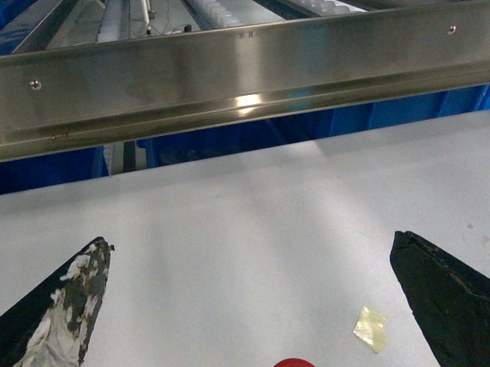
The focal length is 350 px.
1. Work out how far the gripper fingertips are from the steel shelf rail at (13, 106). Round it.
29 centimetres
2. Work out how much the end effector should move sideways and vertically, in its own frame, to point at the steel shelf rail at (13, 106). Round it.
19 centimetres to the left, 4 centimetres down
